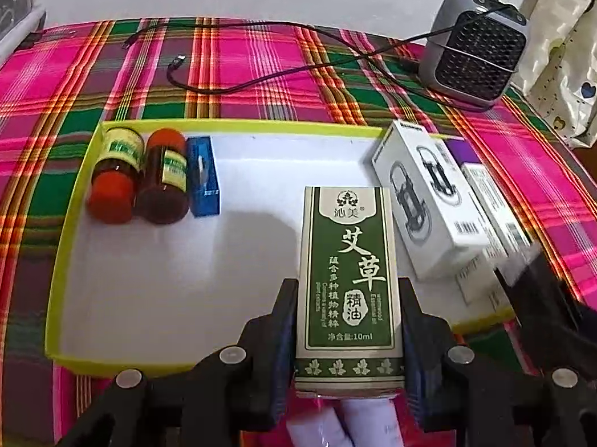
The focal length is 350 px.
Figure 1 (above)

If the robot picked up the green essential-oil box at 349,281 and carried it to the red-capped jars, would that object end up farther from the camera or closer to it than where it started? farther
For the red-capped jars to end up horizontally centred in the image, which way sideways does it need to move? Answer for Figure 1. right
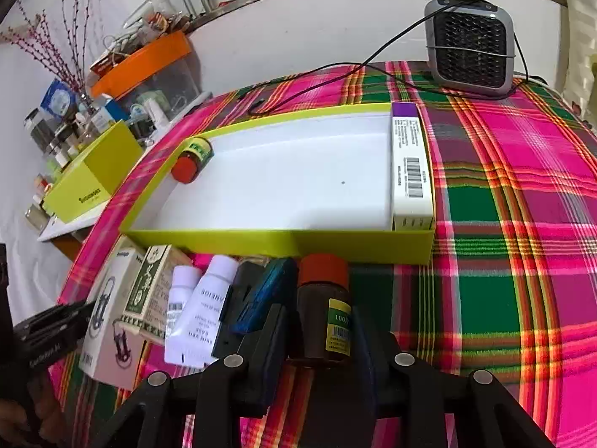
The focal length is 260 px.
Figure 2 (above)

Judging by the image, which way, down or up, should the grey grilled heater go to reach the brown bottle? down
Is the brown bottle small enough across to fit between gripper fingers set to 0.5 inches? no
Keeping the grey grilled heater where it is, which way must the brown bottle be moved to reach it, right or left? right
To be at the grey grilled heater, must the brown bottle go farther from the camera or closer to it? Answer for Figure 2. farther
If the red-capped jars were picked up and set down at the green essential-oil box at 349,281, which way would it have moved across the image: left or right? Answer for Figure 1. right
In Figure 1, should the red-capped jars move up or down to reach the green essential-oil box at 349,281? down
